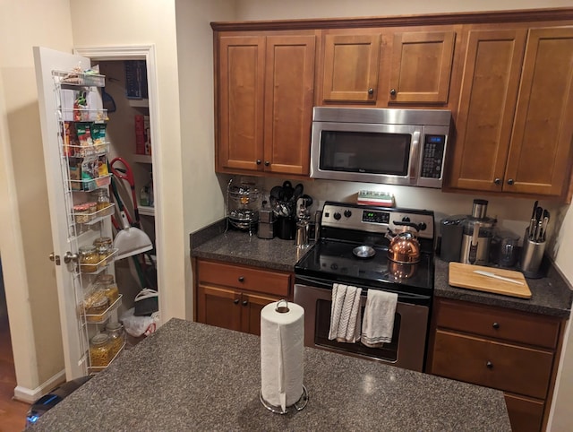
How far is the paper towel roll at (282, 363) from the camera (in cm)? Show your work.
Opposite edges: (282, 300), (282, 413)
Real size ~ 30.6 cm
Size in pixels = 413 - 300 = 113 px
Focal length ~ 400 px
Depth = focal length * real size / size in pixels = 400 * 30.6 / 113 = 108.3 cm
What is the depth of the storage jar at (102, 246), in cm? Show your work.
Opposite edges: (101, 236), (101, 259)
Real size ~ 14.0 cm
Size in pixels = 259 - 236 = 23 px
Depth = focal length * real size / size in pixels = 400 * 14.0 / 23 = 243.5 cm
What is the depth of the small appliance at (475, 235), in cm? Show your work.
Opposite edges: (484, 199), (471, 263)
Real size ~ 39.5 cm
Size in pixels = sqrt((484 - 471)**2 + (263 - 199)**2) = 65 px
Depth = focal length * real size / size in pixels = 400 * 39.5 / 65 = 243.1 cm
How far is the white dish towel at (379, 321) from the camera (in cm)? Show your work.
Opposite edges: (381, 290), (373, 347)
Real size ~ 30.7 cm
Size in pixels = sqrt((381 - 373)**2 + (347 - 290)**2) = 58 px
Depth = focal length * real size / size in pixels = 400 * 30.7 / 58 = 211.7 cm
